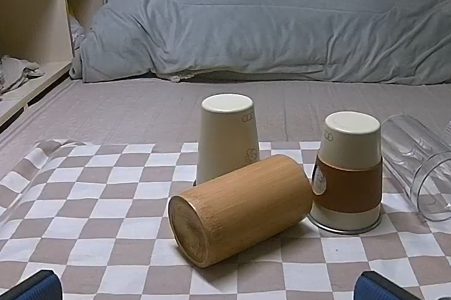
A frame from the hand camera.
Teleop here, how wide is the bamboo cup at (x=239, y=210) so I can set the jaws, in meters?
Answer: Maybe 0.068 meters.
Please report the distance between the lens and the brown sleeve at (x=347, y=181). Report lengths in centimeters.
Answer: I'd say 40.5 centimeters.
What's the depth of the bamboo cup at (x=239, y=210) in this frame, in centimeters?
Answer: About 37.4 centimeters.
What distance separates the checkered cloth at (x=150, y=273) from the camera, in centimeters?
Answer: Roughly 38.5 centimeters from the viewpoint.
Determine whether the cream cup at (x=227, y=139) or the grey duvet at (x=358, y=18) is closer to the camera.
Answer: The cream cup, I think.
